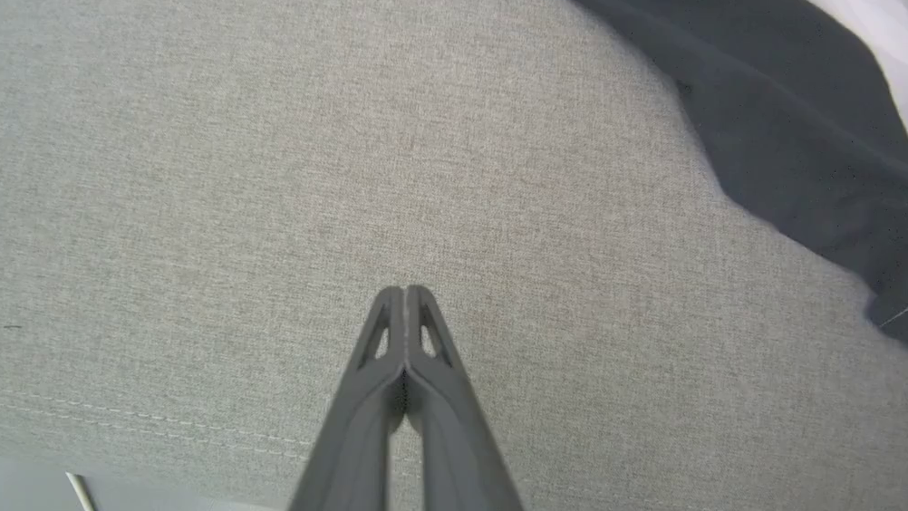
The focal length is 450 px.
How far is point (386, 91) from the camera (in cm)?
22.0
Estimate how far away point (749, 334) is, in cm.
19.3
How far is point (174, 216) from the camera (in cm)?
20.2
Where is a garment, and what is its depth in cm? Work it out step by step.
Location: (820, 167)
Edge pixels: (720, 181), (870, 51)
Span in the image = √((870 − 720)² + (181 − 51)²) = 198 px
True span ≈ 8.8 cm
Distance = focal length × true span / span in the image = 450 × 8.8 / 198 = 20.0 cm
